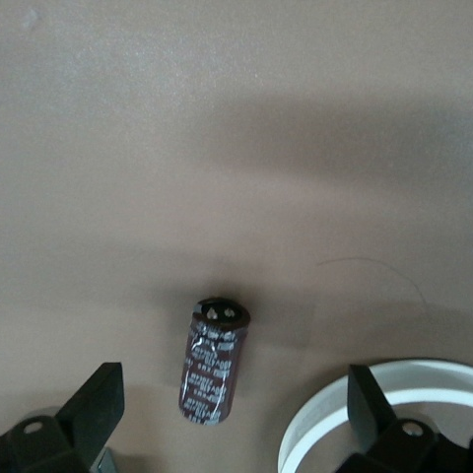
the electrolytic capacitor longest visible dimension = 67 mm
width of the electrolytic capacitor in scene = 28 mm
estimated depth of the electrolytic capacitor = 189 mm
